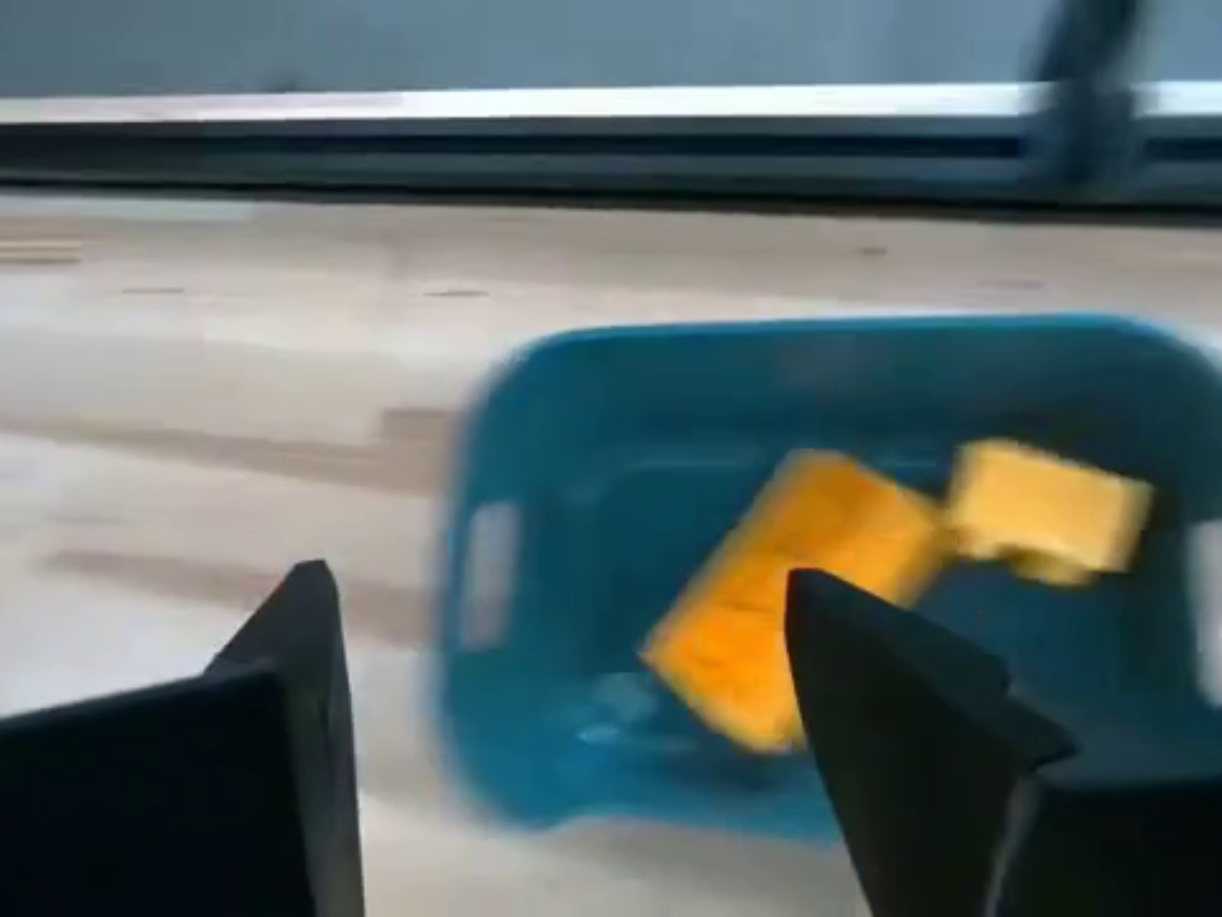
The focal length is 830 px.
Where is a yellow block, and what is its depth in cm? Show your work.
Pixel: (1047, 510)
Opposite edges: (1025, 573), (1062, 459)
Apparent size = sqrt((1062 - 1025)**2 + (573 - 459)**2) = 120 px
Physical size ~ 2.6 cm
Depth = focal length * physical size / apparent size = 830 * 2.6 / 120 = 18.0 cm
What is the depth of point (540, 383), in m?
0.190
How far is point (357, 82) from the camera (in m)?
0.309
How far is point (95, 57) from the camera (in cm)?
35.7
